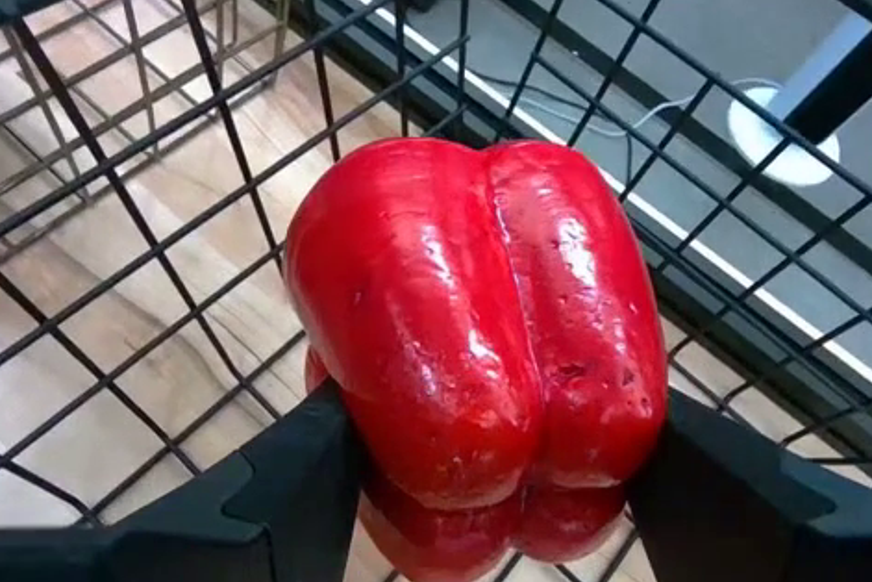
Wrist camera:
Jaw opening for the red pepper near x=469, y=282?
5.0 cm

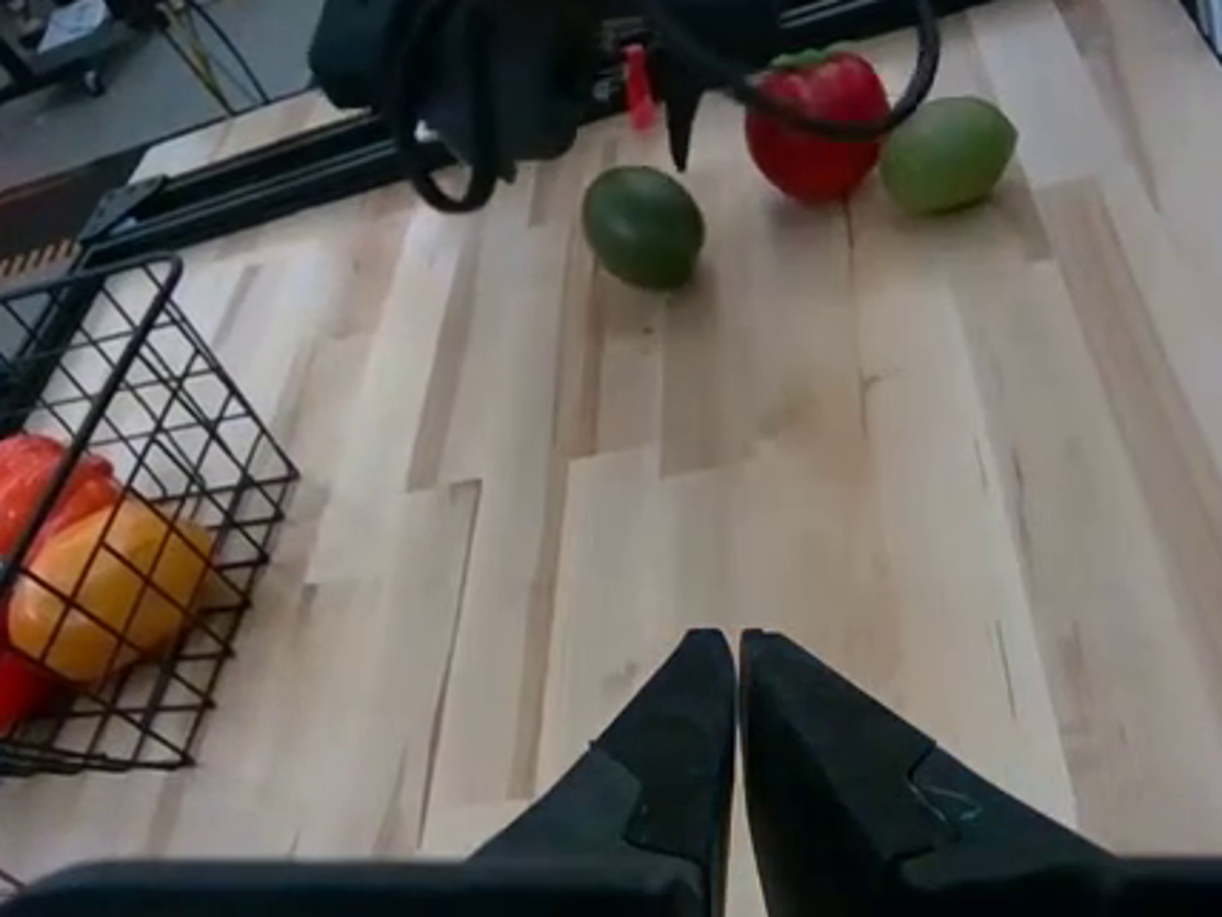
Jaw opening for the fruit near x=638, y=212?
5.9 cm

